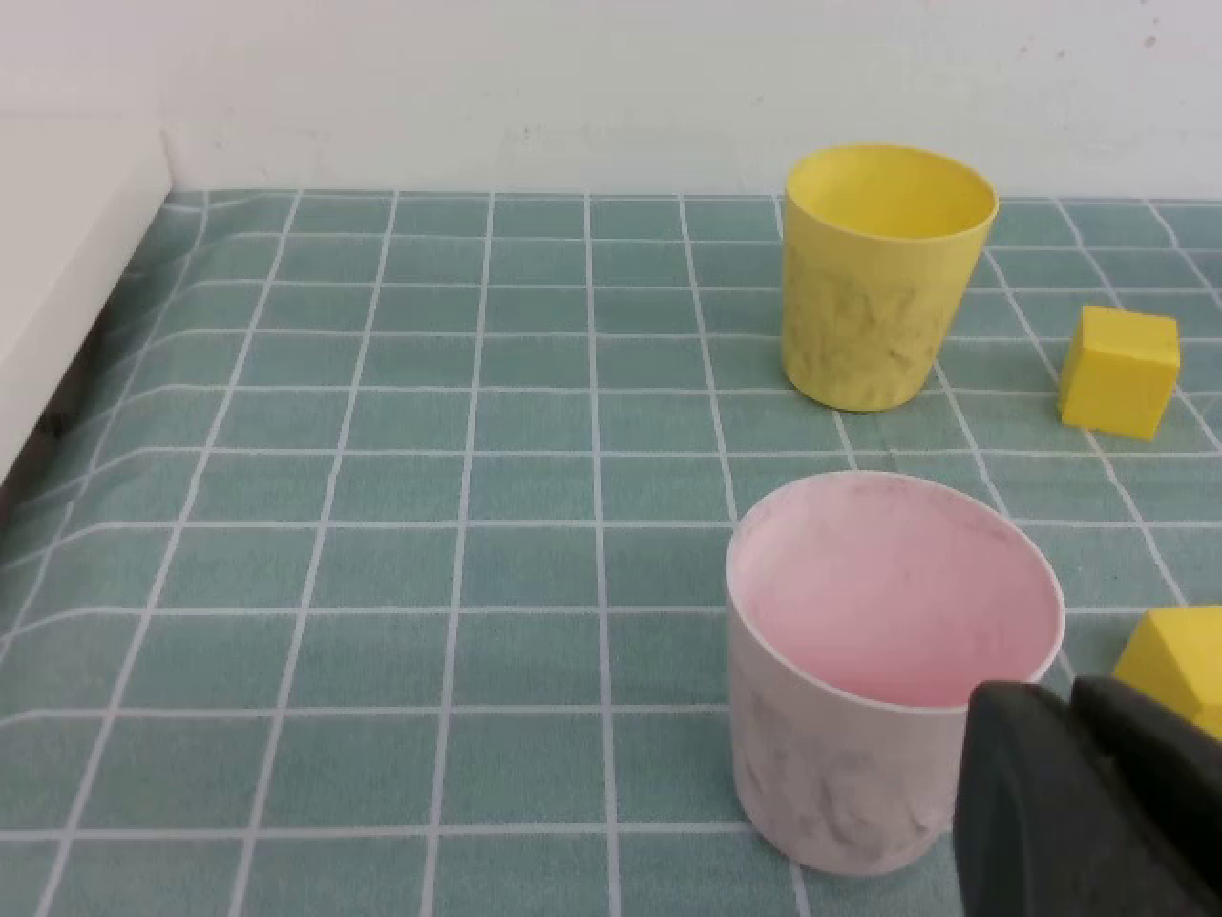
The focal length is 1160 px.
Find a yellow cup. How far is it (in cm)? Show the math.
Location: (860, 323)
Endpoints: (812, 396), (910, 149)
Span in pixels = √((910 - 812)² + (396 - 149)²) = 266 px
Actual span ≈ 10.6 cm
Distance = focal length × actual span / span in pixels = 1160 × 10.6 / 266 = 46.2 cm
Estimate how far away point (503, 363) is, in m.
0.51
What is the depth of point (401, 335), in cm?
52.8
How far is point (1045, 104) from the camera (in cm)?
62.3
